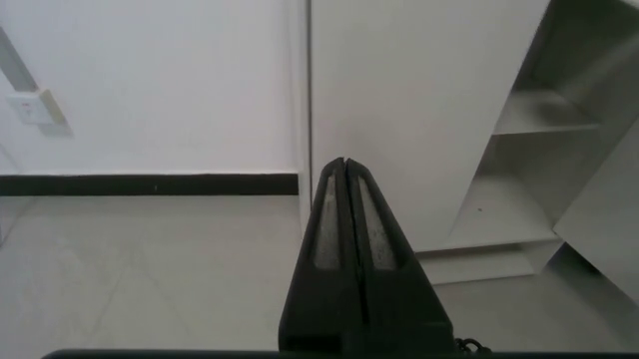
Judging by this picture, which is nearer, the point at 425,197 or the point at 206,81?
the point at 425,197

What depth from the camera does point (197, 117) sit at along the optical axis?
58.4 centimetres

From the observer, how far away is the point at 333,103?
29.8 centimetres

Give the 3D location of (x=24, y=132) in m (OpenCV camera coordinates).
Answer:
(-0.549, -0.097, 0.603)

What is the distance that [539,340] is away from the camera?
1.626 feet

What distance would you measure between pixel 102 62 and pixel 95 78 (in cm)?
3.5

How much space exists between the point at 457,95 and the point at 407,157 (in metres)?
0.08

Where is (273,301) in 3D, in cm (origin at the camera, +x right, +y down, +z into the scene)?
(-7.5, 19.3, 53.6)

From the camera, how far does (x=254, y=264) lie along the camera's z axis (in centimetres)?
58.2

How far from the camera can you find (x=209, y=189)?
679 millimetres

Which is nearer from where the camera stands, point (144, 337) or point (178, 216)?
point (144, 337)

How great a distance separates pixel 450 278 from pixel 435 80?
38.2 cm

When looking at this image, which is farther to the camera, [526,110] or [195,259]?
[195,259]

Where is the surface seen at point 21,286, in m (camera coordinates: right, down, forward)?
(-0.514, 0.178, 0.559)

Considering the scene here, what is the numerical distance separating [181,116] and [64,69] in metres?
0.19

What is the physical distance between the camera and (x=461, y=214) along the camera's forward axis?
53.4cm

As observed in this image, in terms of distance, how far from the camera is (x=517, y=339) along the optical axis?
497 millimetres

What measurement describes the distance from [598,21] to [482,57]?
0.864ft

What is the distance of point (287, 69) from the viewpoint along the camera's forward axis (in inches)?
20.99

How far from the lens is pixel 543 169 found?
20.74 inches

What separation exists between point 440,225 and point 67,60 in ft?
2.08
